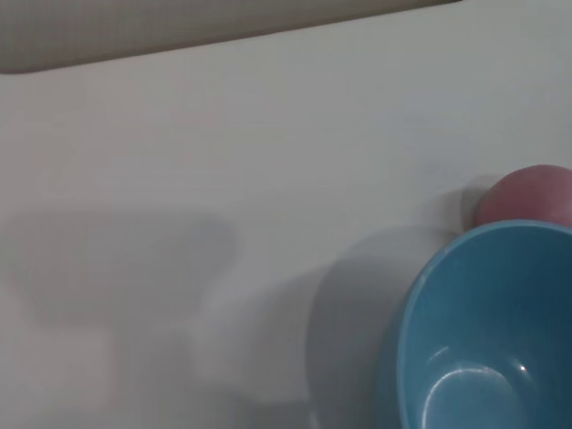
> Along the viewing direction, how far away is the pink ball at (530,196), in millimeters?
I'd say 277 millimeters.
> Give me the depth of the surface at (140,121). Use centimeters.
I'd estimate 29.4 centimeters.
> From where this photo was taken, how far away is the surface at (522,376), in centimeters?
It's roughly 25.8 centimeters from the lens.
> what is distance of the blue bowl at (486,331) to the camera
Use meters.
The blue bowl at (486,331) sits about 0.257 meters away.
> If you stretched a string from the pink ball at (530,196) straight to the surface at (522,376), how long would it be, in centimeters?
Just about 8.6 centimeters.
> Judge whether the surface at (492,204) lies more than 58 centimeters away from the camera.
nope
